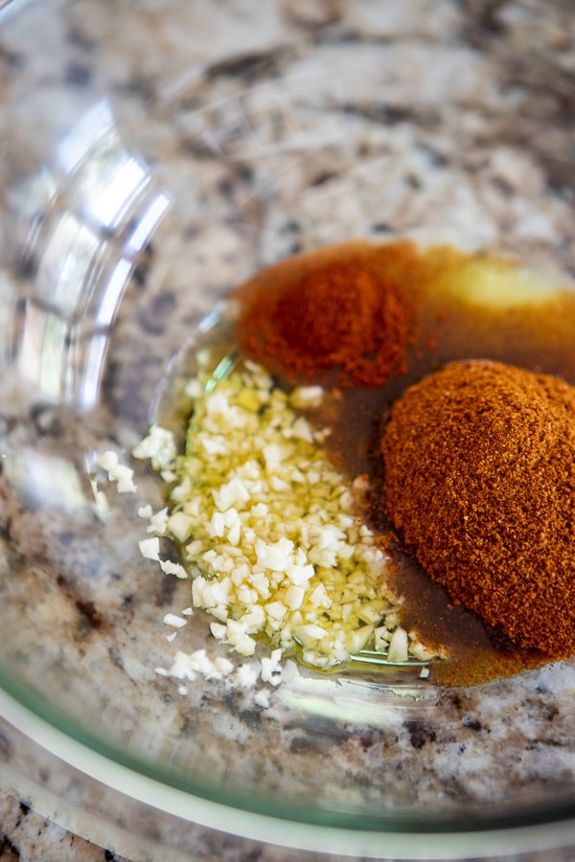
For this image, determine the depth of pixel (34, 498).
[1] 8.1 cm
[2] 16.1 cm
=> [2] 16.1 cm
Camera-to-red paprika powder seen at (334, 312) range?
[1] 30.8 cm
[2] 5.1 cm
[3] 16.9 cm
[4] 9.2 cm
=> [3] 16.9 cm
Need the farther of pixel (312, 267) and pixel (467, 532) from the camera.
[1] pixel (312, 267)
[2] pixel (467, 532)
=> [1] pixel (312, 267)
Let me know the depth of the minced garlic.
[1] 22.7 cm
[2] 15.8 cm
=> [2] 15.8 cm
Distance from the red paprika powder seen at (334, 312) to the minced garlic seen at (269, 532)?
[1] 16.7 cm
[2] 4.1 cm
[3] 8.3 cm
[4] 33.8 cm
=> [2] 4.1 cm
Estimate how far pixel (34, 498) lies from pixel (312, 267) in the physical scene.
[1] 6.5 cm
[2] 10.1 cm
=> [1] 6.5 cm
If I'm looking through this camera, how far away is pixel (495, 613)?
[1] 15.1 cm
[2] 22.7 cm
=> [1] 15.1 cm
